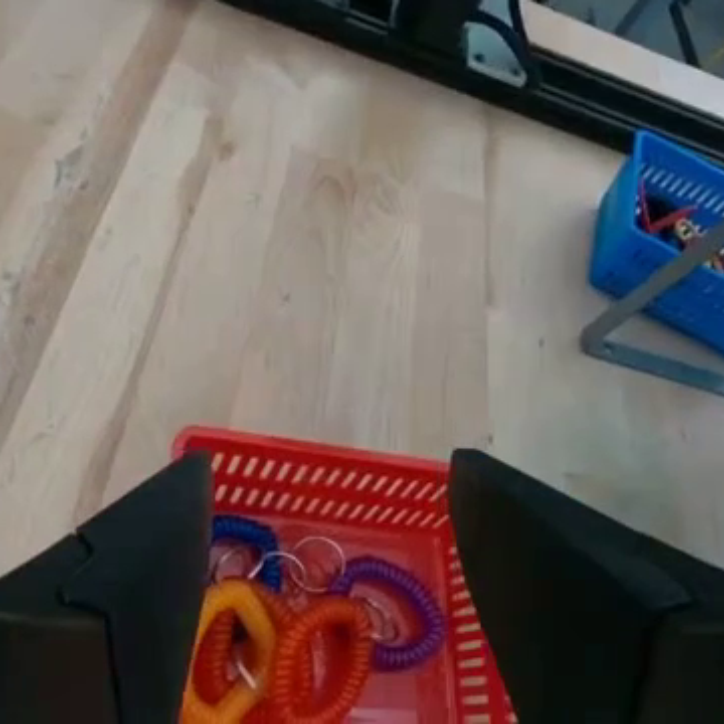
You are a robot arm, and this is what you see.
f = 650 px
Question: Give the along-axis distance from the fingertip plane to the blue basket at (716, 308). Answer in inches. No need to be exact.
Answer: 12 in

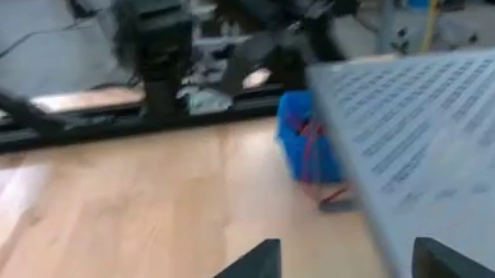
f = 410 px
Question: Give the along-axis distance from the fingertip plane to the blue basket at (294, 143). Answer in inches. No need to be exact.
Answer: 11 in

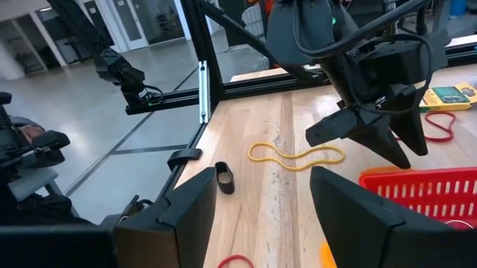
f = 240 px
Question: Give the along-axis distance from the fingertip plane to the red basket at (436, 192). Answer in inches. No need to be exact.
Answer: 4 in

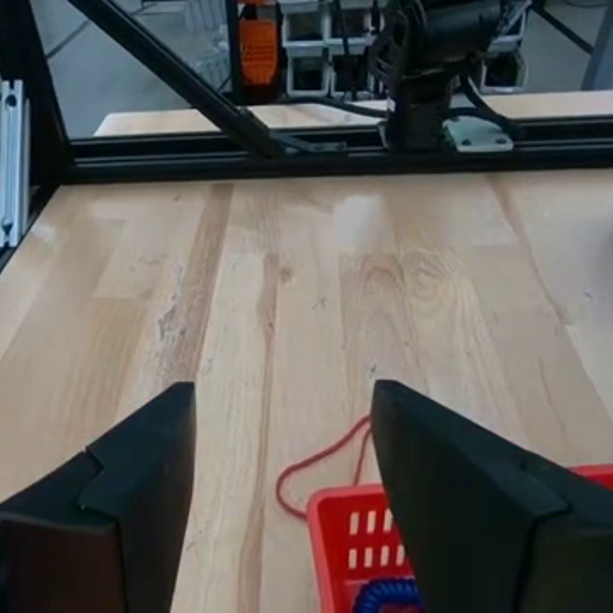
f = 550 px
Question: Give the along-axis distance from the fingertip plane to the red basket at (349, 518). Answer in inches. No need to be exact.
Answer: 3 in

